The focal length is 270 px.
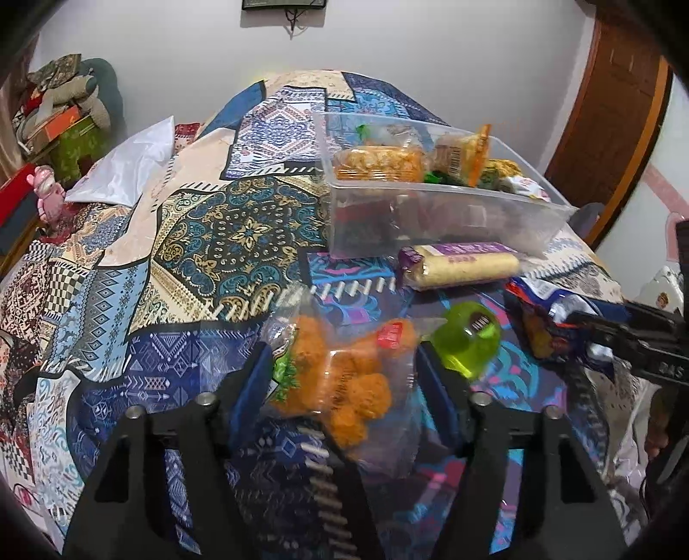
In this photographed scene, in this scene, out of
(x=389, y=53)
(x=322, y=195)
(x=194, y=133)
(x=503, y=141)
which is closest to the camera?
(x=322, y=195)

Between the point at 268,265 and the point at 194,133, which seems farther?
the point at 194,133

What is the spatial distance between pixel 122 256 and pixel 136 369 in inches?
6.59

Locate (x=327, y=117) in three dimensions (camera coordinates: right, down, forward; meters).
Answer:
(-0.019, -0.171, 0.245)

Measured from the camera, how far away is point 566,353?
0.133 meters

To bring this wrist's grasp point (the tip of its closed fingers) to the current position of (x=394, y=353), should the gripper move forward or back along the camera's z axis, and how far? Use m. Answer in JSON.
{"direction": "back", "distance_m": 0.019}

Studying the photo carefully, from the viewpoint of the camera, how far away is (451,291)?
193 millimetres

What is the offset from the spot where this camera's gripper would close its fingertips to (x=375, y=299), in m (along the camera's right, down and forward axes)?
(0.021, -0.020, 0.053)

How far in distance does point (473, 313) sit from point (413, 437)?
0.076 meters

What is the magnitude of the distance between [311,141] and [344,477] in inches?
16.85

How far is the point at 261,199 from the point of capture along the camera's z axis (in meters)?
0.249

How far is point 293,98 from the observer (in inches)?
17.62

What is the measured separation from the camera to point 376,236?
0.193m

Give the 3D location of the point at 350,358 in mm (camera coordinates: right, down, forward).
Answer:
(2, 35, 112)

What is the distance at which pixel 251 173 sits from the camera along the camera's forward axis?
279 millimetres

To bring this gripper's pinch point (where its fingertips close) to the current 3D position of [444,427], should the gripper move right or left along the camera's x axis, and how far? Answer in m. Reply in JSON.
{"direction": "right", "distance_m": 0.033}

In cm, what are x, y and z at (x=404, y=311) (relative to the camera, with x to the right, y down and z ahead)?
(4.1, 2.3, 17.8)

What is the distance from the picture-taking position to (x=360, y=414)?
109 millimetres

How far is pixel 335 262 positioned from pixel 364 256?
0.024 metres

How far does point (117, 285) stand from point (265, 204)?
183mm

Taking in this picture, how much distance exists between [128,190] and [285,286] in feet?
2.313

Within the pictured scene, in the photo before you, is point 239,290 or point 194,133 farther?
point 194,133

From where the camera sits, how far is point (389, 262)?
209 mm

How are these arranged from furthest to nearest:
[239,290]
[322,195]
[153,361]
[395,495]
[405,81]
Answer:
[405,81] → [322,195] → [239,290] → [153,361] → [395,495]

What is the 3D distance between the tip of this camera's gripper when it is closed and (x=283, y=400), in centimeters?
4.1

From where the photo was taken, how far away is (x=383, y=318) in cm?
17.3
